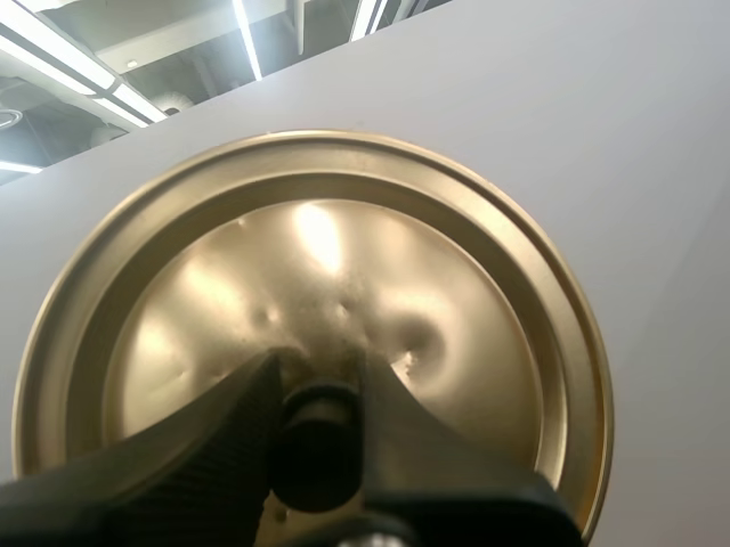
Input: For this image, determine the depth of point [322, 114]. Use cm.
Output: ~43.6 centimeters.
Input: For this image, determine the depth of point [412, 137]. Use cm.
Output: ~45.2 centimeters.
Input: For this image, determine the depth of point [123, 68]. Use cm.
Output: ~250.4 centimeters.
